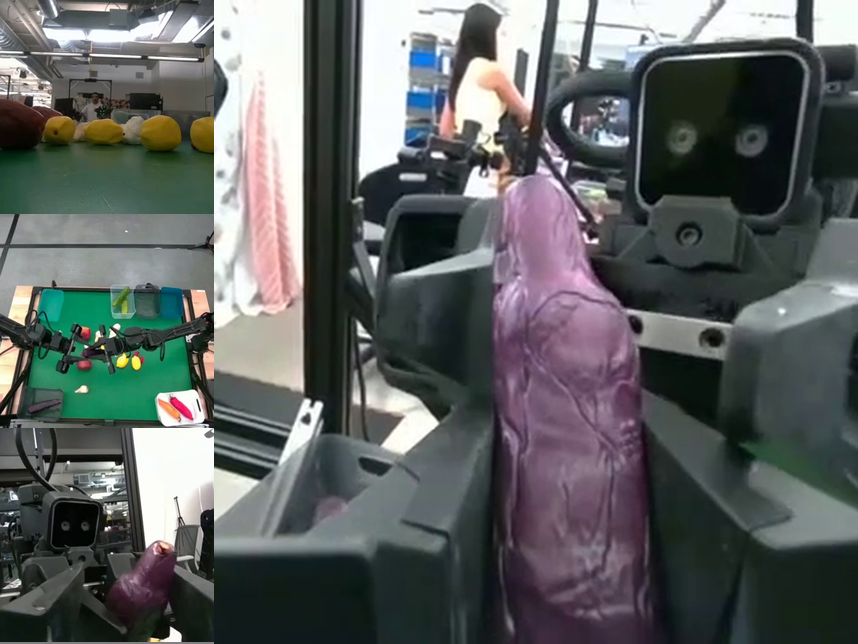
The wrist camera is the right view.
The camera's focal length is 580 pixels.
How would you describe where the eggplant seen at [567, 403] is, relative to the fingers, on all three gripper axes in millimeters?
right 2 millimetres, up 13 millimetres, back 17 millimetres
